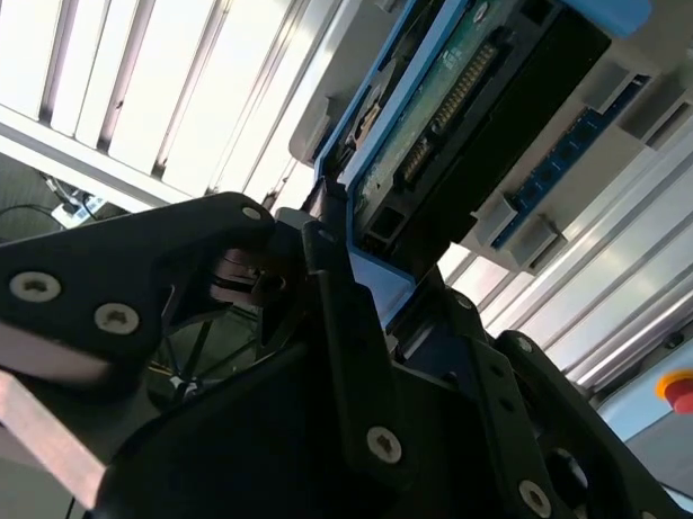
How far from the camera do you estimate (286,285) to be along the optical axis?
0.365 ft

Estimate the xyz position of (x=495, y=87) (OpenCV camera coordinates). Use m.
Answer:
(0.034, -0.040, 0.103)

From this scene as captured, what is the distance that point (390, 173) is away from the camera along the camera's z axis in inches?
4.98

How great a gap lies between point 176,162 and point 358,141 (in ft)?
0.61

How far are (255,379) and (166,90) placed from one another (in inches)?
10.78

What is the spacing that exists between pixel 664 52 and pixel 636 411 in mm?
304

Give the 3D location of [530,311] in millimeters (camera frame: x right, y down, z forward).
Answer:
(159, 45, 389)

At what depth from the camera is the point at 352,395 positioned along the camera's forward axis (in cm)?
7.1

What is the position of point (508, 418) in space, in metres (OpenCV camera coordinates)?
(0.030, 0.030, 0.084)

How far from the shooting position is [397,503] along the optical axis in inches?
2.56

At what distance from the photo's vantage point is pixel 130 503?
50 millimetres

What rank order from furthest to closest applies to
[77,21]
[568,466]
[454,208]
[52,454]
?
[77,21]
[454,208]
[568,466]
[52,454]

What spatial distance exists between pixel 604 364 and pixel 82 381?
0.46 metres

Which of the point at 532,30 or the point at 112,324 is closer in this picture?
the point at 112,324

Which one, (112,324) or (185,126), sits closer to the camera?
(112,324)

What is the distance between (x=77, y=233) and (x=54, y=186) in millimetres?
1377

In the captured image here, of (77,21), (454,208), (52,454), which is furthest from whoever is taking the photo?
(77,21)

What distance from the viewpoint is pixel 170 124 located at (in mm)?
303

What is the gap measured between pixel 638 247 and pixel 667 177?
59 mm

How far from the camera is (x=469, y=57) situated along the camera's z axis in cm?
10.7

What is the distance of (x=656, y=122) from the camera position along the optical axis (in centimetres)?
26.8

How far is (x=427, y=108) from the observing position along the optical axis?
0.394 ft

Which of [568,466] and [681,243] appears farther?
[681,243]
